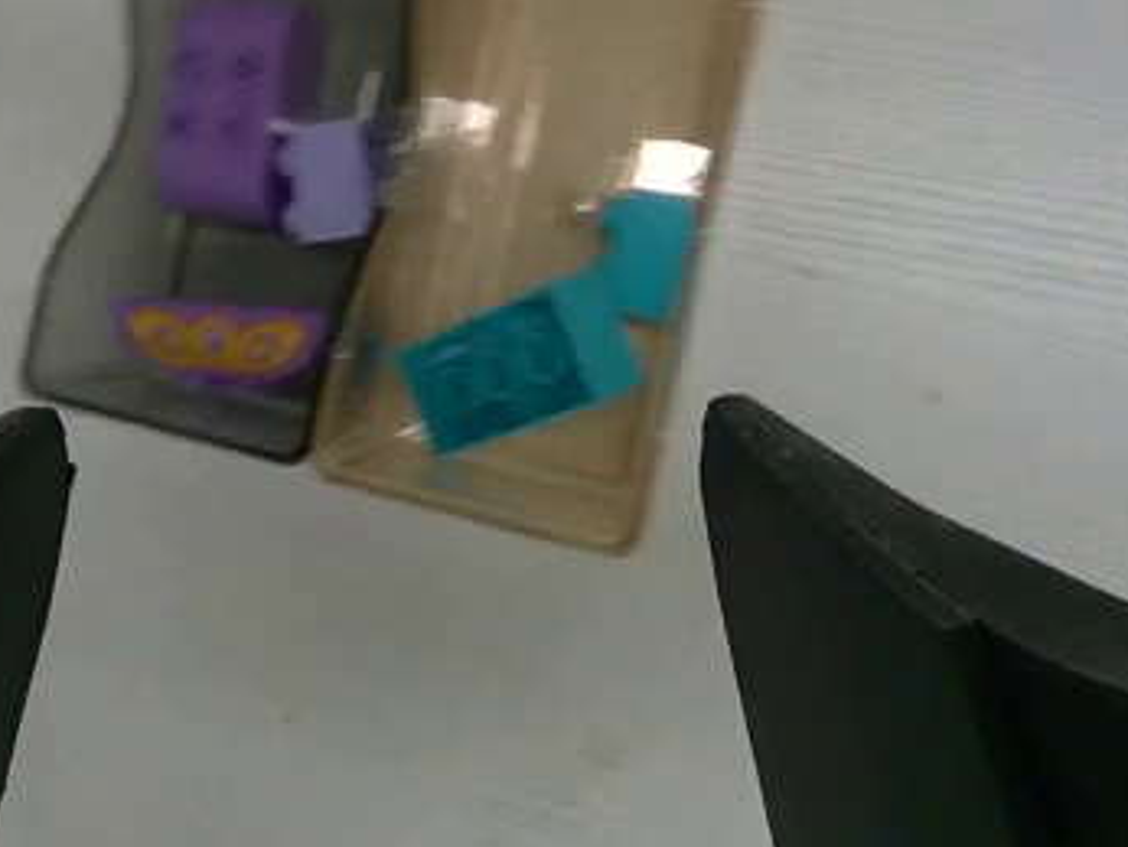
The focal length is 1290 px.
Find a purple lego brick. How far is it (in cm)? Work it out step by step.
Pixel: (249, 57)
Opposite edges: (167, 97), (286, 117)
Span in the image = √((286 - 167)² + (117 - 97)²) = 121 px
Actual span ≈ 3.3 cm
Depth = focal length × actual span / span in the image = 1290 × 3.3 / 121 = 35.2 cm
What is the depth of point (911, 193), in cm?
34.6
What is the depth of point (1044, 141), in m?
0.34
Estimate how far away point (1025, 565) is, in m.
0.09
